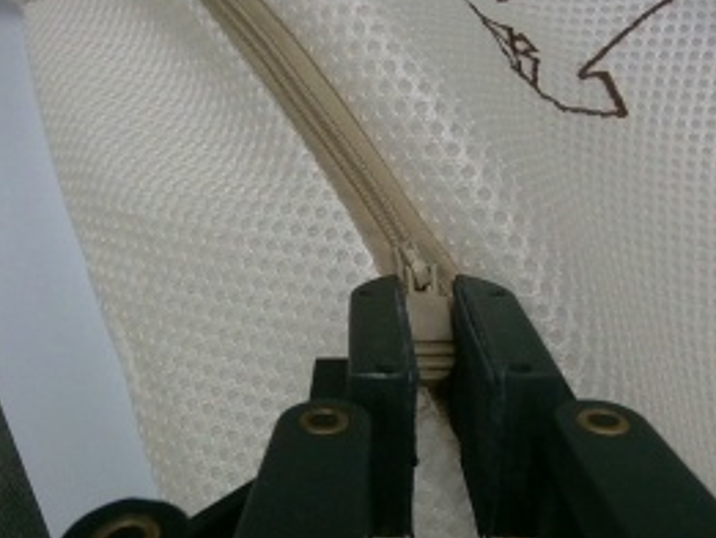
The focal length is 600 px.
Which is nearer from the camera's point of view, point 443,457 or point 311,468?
point 311,468

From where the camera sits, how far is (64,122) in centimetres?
17.6

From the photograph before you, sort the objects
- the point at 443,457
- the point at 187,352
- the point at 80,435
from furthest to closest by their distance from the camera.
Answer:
the point at 80,435, the point at 187,352, the point at 443,457

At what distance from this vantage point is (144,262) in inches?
5.57

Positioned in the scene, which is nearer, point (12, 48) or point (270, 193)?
point (270, 193)

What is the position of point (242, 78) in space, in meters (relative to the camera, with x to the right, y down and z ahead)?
(-0.028, -0.047, 0.150)

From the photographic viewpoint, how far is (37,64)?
0.194m

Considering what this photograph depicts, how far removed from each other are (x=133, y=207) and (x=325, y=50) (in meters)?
0.061

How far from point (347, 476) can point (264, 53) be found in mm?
108

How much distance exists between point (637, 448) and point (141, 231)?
0.120m

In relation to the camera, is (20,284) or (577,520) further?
(20,284)

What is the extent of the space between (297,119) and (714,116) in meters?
0.118

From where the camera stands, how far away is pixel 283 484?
0.196ft

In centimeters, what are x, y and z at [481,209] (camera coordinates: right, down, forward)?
(2.3, -1.1, 11.2)

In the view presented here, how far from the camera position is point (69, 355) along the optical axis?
16.1 centimetres

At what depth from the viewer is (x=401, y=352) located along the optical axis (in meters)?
0.079

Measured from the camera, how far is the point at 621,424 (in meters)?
0.068

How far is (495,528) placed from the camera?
0.248 ft

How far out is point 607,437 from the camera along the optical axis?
6.5 cm

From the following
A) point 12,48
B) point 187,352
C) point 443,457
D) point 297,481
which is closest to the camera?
point 297,481

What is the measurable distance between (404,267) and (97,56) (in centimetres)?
13.3

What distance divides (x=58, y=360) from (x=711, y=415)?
6.38 inches

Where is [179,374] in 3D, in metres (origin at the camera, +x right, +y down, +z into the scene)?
(-0.037, 0.022, 0.126)
